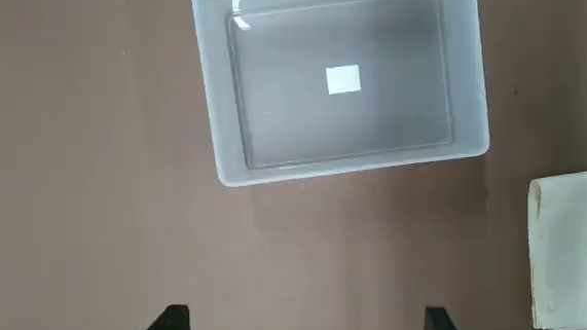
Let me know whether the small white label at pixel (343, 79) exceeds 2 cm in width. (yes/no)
Yes
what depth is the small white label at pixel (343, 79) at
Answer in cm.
56.2 cm
